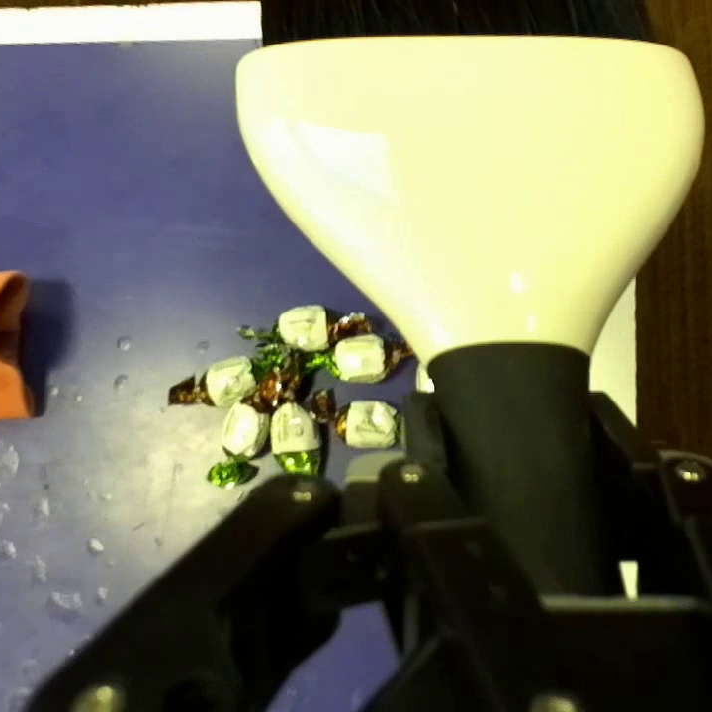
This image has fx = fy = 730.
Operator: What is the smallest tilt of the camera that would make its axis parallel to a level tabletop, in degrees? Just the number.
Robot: 81
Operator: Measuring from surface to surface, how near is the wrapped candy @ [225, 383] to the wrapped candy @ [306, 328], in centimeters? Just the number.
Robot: 1.8
